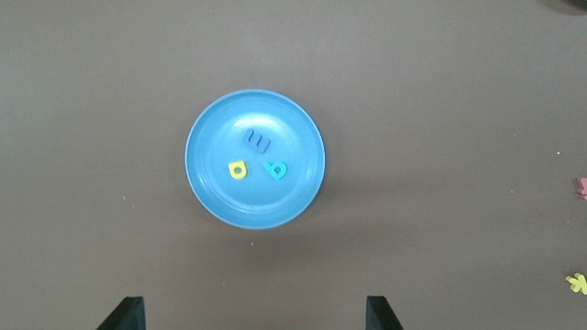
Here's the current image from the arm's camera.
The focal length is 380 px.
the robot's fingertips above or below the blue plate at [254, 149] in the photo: below
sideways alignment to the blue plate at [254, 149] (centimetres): 2.7 to the left
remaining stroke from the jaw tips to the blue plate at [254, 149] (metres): 0.382
